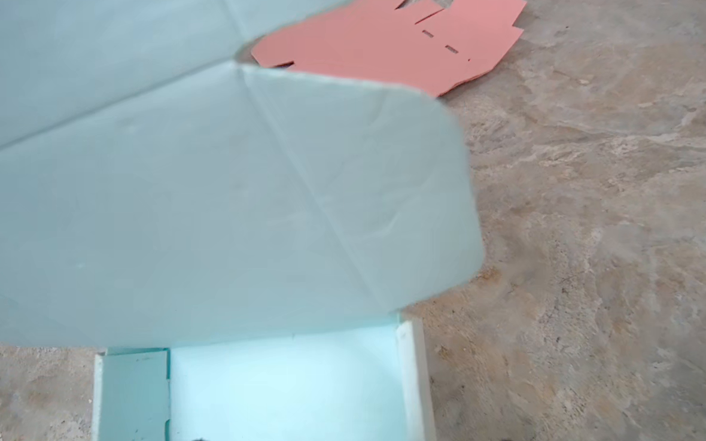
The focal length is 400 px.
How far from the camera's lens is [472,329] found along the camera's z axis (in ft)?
0.863

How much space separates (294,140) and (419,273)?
0.166 feet

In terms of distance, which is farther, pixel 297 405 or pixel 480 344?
pixel 480 344

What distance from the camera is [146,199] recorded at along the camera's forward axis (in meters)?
0.097

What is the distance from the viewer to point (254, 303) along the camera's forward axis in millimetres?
125

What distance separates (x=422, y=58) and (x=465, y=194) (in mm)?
393

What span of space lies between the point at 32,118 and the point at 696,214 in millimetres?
363

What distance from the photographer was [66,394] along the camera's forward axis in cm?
28.8

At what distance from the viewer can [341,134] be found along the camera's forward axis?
82 mm

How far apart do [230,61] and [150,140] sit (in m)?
0.026

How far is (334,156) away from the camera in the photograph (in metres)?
0.085

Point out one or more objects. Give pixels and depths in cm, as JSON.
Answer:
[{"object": "lid", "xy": [161, 160], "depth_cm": 8.8}, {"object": "pink blank", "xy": [398, 34], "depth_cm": 49.1}, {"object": "box floor", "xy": [286, 408], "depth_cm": 16.9}]

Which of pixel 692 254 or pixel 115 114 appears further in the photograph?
pixel 692 254

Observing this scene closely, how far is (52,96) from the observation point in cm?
8.0

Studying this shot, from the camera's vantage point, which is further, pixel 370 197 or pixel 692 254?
pixel 692 254

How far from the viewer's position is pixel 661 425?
215 millimetres

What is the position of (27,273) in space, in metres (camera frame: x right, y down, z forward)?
(-0.100, 0.015, 0.120)

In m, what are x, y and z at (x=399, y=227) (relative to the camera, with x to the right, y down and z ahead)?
(0.011, 0.002, 0.100)
